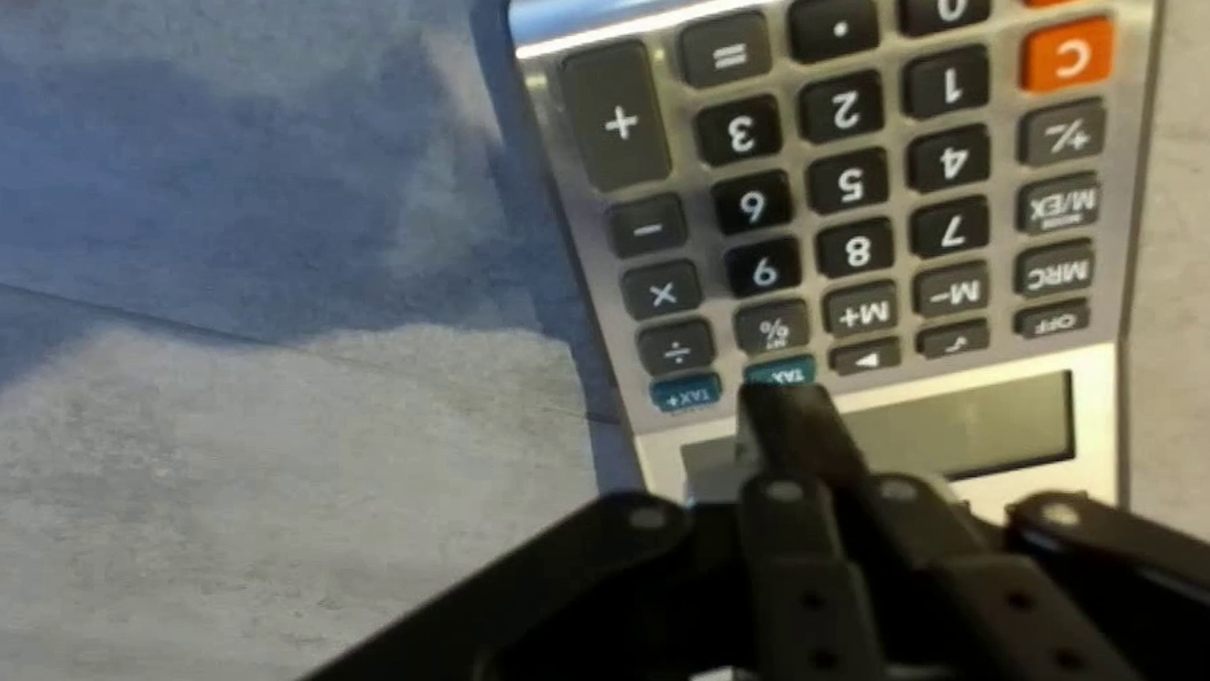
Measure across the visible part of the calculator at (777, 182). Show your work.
True size ≈ 10.3 cm
Edges: (551, 182), (1142, 182)
Size in pixels = 1142 - 551 = 591 px
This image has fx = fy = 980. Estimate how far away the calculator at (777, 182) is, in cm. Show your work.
Depth = focal length * true size / size in pixels = 980 * 10.3 / 591 = 17.1 cm
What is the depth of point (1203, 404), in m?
0.23
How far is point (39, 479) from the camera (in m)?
0.23
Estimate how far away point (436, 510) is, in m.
0.24
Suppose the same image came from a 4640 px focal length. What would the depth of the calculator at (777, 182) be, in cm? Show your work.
Depth = focal length * true size / size in pixels = 4640 * 10.3 / 591 = 80.9 cm
